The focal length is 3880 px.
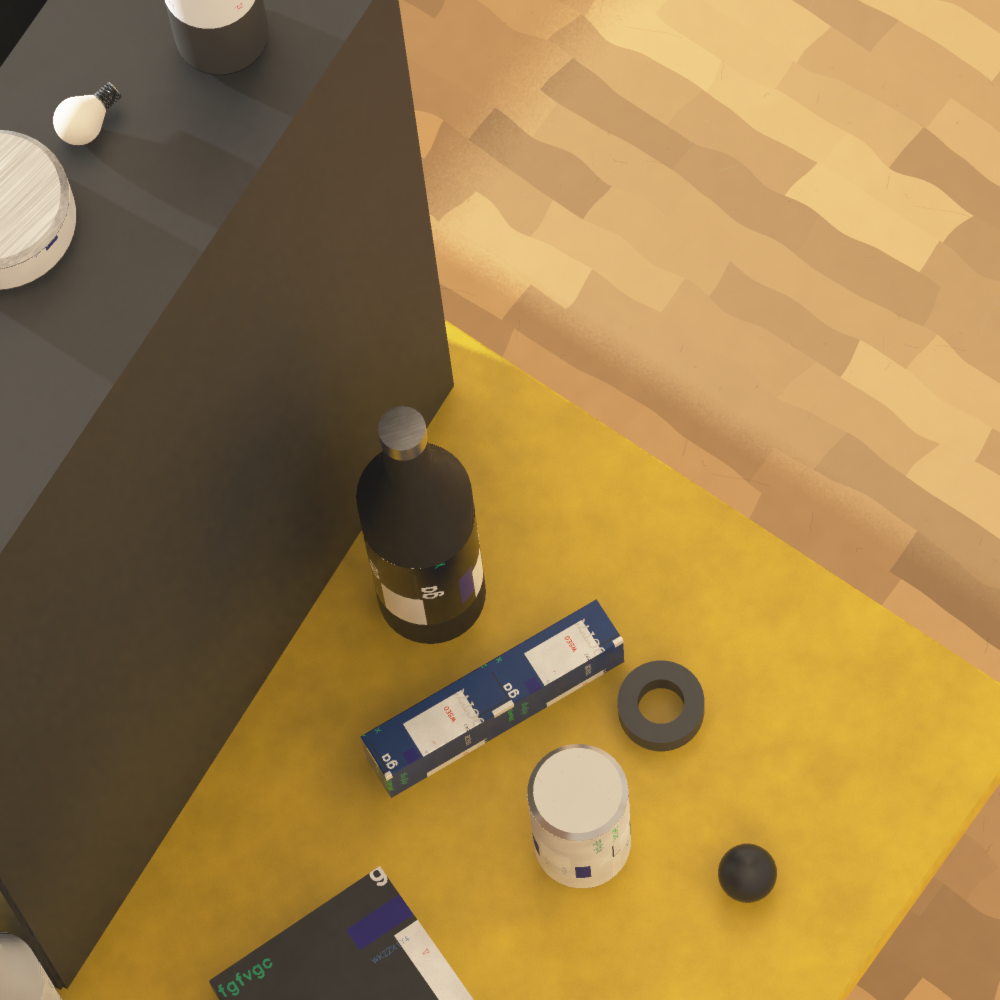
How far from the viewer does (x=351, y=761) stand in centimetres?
267.0

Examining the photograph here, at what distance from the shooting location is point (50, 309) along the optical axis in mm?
2138

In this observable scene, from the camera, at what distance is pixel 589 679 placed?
2.677 metres

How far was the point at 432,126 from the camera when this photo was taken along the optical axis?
369.3cm

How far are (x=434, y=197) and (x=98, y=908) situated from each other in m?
1.226

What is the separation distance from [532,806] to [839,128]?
1.305 meters

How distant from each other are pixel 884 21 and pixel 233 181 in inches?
65.25

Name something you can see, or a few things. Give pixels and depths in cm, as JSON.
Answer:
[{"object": "ball", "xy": [747, 873], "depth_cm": 258.8}, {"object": "box", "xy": [493, 698], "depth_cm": 263.2}]

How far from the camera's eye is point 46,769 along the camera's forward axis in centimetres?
234.4

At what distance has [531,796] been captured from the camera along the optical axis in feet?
8.298

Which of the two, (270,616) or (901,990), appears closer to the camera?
(270,616)

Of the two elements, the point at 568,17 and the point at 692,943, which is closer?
the point at 692,943

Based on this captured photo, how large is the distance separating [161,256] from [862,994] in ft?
4.707

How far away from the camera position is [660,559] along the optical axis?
106.84 inches

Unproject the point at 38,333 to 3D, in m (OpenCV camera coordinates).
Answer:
(-0.253, -0.091, 2.133)

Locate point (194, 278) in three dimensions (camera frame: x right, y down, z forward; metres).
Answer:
(-0.169, -0.123, 2.155)

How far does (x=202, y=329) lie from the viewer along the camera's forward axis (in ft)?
7.248

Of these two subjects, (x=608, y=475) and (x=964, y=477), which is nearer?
(x=608, y=475)
